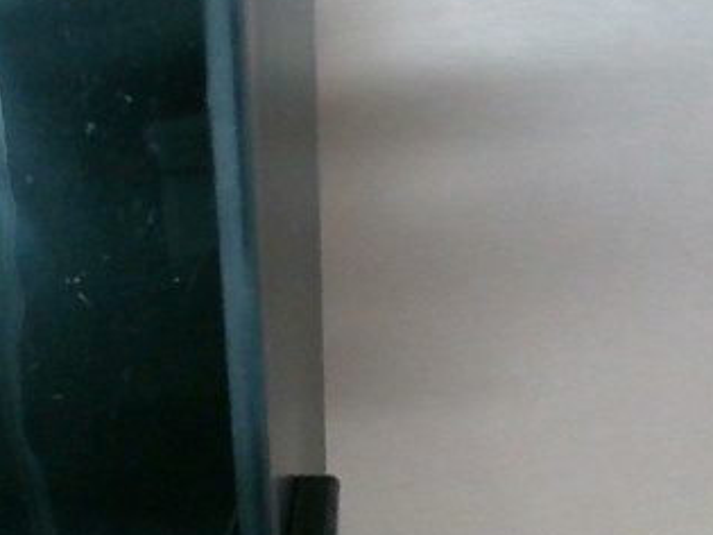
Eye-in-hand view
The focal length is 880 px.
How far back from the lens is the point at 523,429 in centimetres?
32.2 cm
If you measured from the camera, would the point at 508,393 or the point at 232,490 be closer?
the point at 232,490
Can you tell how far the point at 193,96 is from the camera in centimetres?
20.7 cm
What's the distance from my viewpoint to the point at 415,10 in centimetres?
29.0 cm
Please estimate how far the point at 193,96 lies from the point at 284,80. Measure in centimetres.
9.4 cm
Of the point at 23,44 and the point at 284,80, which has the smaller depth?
the point at 284,80
